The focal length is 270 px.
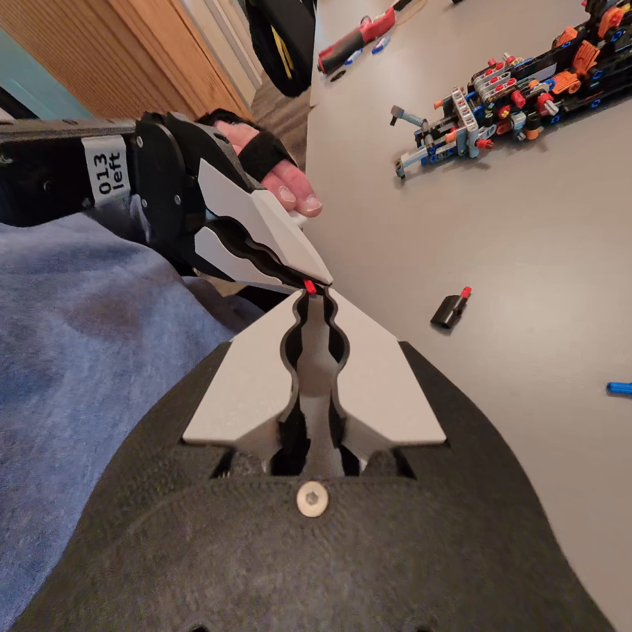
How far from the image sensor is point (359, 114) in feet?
1.307

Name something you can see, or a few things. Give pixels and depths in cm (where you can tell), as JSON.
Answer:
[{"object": "red pin", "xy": [309, 286]}, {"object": "blue pin", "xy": [619, 388], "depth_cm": 12.3}, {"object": "partly built lego model", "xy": [506, 102], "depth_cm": 22.1}, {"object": "grey table", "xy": [546, 448], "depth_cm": 12.9}]

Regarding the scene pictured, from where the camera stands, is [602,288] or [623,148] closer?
[602,288]

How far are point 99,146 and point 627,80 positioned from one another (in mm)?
364

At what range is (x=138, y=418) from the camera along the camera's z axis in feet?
0.502

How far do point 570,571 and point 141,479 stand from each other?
0.264ft

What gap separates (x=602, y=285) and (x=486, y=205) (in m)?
0.099

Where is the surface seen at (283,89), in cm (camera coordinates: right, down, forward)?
(-21.2, -146.8, 171.8)

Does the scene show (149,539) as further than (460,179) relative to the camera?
No

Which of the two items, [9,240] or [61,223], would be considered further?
[61,223]

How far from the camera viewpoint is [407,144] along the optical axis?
30.5 cm

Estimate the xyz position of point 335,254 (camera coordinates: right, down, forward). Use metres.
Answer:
(0.020, -0.063, 0.273)

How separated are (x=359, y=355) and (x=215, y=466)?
51 millimetres

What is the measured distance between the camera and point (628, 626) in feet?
0.317

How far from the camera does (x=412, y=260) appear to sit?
222 millimetres

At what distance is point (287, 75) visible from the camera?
163.7 centimetres

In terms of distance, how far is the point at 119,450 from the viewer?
0.200ft

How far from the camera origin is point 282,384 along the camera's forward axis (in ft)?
0.255
